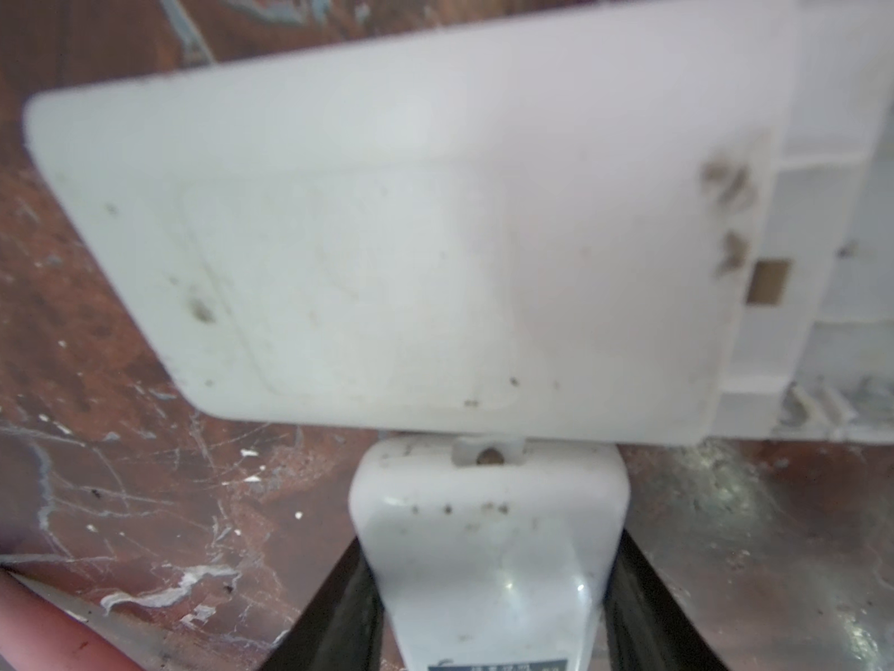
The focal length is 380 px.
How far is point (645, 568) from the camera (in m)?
0.082
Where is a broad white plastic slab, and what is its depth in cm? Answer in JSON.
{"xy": [489, 546], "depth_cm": 7.5}
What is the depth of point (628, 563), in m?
0.084
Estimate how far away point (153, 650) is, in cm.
21.1
